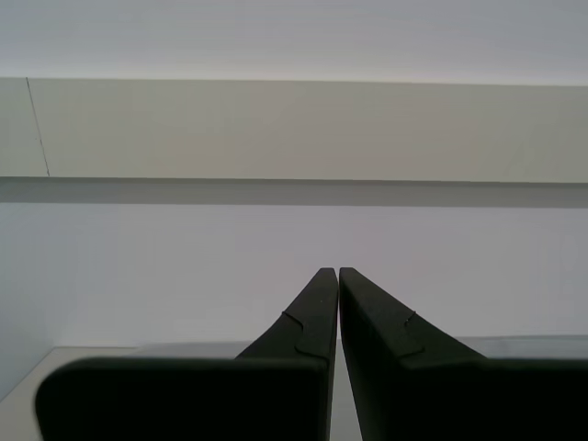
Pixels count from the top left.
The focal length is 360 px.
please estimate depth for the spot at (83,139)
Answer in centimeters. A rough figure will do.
I'd estimate 45 centimeters.
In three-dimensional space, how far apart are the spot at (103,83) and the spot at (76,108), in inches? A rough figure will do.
Approximately 2 inches.
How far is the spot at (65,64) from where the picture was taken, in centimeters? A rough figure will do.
45 centimeters.
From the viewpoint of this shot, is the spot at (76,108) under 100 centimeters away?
Yes.
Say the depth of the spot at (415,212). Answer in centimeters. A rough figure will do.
53 centimeters or so.
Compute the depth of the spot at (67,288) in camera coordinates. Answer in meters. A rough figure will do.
The depth is 0.57 meters.
